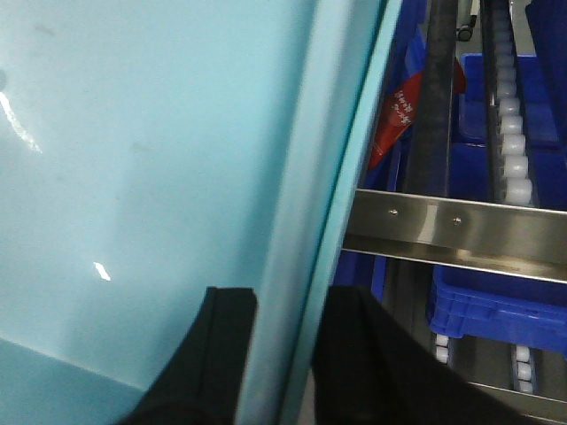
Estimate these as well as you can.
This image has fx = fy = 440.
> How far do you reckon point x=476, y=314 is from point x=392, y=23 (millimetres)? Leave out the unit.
712
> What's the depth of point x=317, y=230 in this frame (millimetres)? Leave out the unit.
109
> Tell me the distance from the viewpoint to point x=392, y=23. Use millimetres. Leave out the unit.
112
